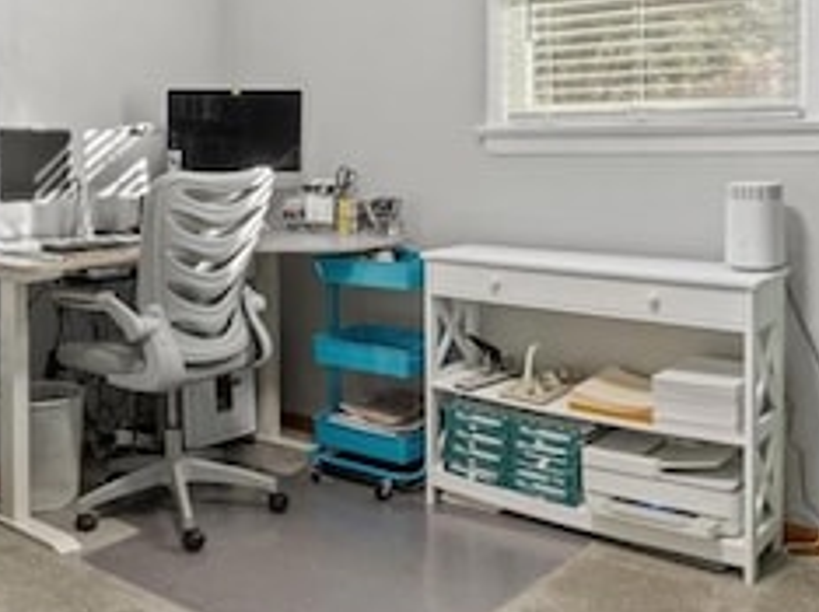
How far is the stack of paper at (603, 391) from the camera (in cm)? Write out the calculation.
Endpoints: (562, 397), (653, 409)
Real span ~ 27.4 cm
Span in pixels = sqrt((653 - 562)**2 + (409 - 397)**2) = 92 px
Focal length ~ 1050 px
Depth = focal length * real span / span in pixels = 1050 * 27.4 / 92 = 312.7 cm
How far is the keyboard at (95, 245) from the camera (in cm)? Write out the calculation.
Endpoints: (39, 242), (138, 247)
Real span ~ 33.9 cm
Span in pixels = sqrt((138 - 39)**2 + (247 - 242)**2) = 99 px
Depth = focal length * real span / span in pixels = 1050 * 33.9 / 99 = 359.5 cm
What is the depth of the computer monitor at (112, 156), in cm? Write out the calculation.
Endpoints: (116, 125), (116, 194)
Real span ~ 26.2 cm
Span in pixels = 194 - 125 = 69 px
Depth = focal length * real span / span in pixels = 1050 * 26.2 / 69 = 398.7 cm
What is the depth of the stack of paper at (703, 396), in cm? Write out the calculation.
Endpoints: (651, 396), (744, 396)
Real span ~ 25.5 cm
Span in pixels = 744 - 651 = 93 px
Depth = focal length * real span / span in pixels = 1050 * 25.5 / 93 = 287.9 cm
